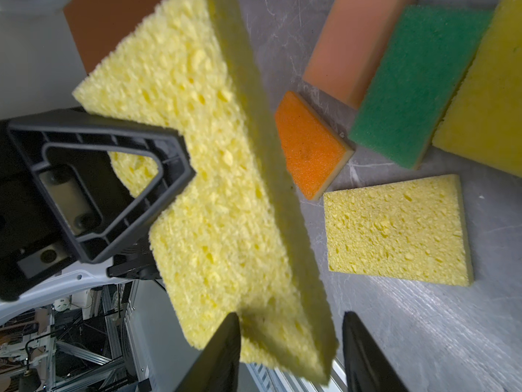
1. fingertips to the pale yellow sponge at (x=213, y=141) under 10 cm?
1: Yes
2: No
1
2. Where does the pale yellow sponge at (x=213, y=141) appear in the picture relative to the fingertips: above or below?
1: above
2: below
1
